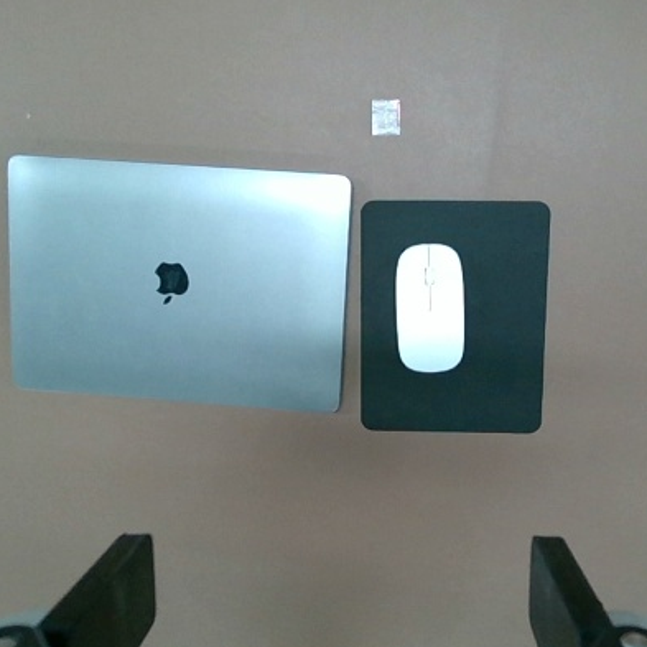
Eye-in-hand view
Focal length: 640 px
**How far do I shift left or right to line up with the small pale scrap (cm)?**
1.0 cm to the right.

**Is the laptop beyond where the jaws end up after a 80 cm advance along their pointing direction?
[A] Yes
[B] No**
[B]

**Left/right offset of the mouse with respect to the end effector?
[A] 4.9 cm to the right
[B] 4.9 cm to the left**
[A]

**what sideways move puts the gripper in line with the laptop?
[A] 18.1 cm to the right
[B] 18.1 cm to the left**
[B]

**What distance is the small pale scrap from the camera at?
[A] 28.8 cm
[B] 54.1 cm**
[B]

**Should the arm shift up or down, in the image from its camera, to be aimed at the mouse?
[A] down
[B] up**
[B]

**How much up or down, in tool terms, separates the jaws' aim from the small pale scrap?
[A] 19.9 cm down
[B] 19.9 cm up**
[B]

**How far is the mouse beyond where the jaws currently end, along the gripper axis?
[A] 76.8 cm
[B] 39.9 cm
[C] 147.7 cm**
[B]

